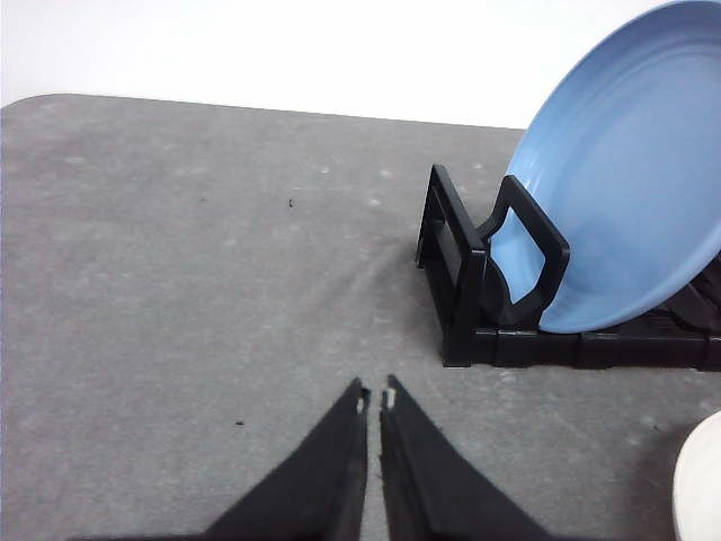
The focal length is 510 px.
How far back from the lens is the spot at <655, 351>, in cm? 30.9 centimetres
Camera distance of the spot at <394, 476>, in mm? 93 millimetres
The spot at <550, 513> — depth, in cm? 22.6 centimetres
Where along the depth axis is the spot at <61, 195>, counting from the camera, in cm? 42.9 centimetres
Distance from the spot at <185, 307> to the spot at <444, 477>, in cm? 27.3 centimetres
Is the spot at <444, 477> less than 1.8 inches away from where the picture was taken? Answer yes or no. no
